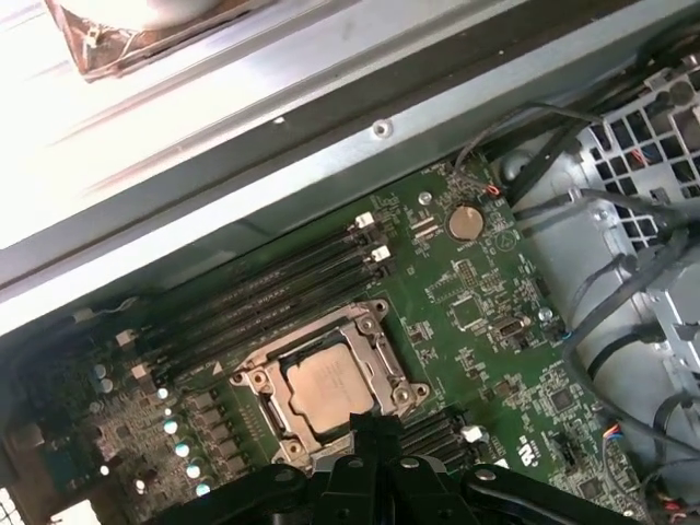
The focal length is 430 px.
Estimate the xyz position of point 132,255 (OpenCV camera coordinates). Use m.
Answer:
(-0.055, -0.003, 0.109)

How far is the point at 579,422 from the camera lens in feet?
0.880

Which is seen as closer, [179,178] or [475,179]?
[179,178]

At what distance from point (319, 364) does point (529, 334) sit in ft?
0.428

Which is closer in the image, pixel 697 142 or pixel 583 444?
pixel 697 142

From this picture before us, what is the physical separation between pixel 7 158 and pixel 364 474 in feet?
1.020

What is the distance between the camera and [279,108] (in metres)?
0.285

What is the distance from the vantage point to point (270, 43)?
28.3 cm

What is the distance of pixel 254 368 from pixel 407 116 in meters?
0.189

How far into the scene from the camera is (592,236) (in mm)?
282

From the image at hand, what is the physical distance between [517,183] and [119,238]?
0.781 ft

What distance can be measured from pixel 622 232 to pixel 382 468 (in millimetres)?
244

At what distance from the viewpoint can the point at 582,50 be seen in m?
0.113

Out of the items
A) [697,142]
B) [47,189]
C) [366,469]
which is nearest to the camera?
[366,469]

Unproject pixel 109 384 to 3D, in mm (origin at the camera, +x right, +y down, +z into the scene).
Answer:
(-140, 68, 250)

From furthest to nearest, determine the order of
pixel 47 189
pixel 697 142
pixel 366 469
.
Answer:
pixel 47 189 > pixel 697 142 > pixel 366 469

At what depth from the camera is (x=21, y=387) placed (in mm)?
222

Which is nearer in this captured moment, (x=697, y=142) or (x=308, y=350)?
(x=697, y=142)

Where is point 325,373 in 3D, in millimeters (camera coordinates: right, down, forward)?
(-14, 62, 254)

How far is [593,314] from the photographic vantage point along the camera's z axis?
21.7 cm

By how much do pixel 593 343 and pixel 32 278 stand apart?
29.7 cm

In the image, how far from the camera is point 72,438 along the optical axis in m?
0.257

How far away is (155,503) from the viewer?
259mm
